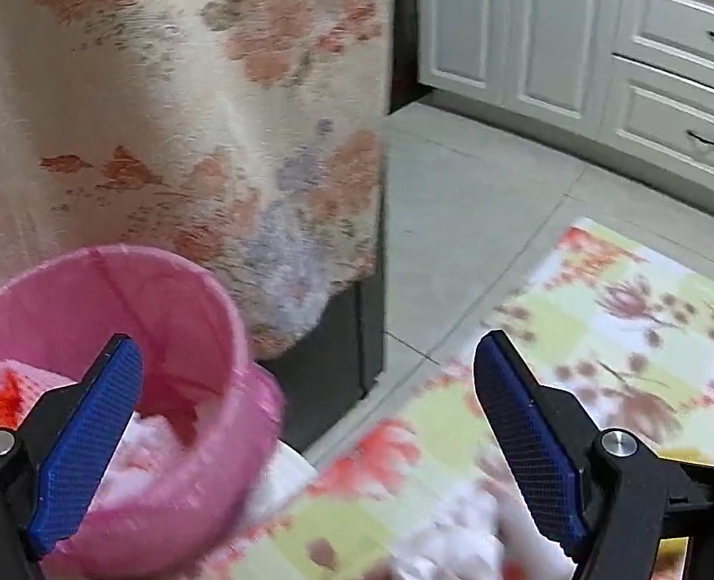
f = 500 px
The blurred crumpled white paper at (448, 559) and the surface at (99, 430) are 0.198 meters apart.
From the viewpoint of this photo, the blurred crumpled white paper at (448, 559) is 0.226 meters away.
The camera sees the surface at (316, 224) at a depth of 0.582 meters.
